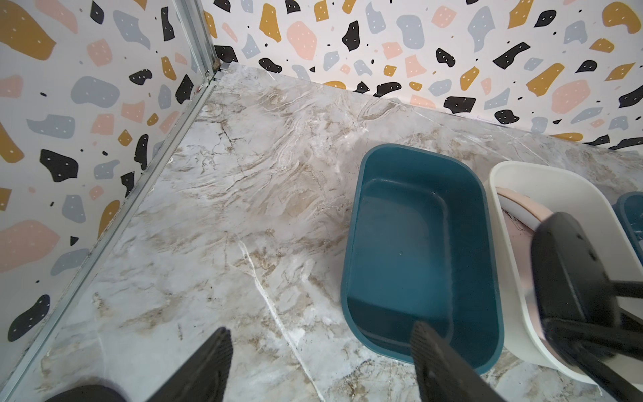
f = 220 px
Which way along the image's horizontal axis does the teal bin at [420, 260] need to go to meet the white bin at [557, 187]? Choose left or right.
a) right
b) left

a

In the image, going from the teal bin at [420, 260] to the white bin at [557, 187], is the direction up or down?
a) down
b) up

b

